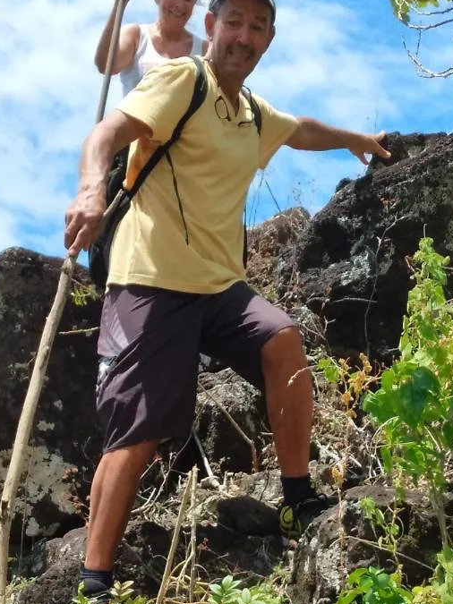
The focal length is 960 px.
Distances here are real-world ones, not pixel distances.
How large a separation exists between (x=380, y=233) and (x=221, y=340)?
1540mm

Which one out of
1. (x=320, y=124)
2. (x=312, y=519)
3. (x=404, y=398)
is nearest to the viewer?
(x=404, y=398)

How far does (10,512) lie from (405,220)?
282 centimetres

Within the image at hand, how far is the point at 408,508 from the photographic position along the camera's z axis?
115 inches

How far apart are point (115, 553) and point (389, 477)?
102cm

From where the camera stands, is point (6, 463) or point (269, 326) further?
point (6, 463)

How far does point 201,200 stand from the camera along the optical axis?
11.8 feet

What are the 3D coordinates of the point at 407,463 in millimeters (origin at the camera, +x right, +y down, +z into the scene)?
(461, 410, 2434)

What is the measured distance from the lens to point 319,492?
12.6 feet

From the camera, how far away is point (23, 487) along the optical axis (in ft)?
14.8

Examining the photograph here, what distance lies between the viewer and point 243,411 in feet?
14.8

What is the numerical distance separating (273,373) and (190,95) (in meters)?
1.06

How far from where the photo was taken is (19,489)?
4520 millimetres

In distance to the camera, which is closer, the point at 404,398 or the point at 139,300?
the point at 404,398

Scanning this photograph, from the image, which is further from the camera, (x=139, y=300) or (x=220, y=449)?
(x=220, y=449)

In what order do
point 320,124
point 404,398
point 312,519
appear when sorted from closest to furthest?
1. point 404,398
2. point 312,519
3. point 320,124

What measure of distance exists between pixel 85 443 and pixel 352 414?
62.2 inches

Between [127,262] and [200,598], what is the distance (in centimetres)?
121

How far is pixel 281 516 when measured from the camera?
3.51 m

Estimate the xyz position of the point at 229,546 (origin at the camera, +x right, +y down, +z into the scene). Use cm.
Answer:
(1, 95, 370)

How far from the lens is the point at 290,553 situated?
3.46 metres

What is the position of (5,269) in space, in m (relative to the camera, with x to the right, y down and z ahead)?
(-1.09, -0.16, 4.77)

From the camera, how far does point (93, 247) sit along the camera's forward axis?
3800mm
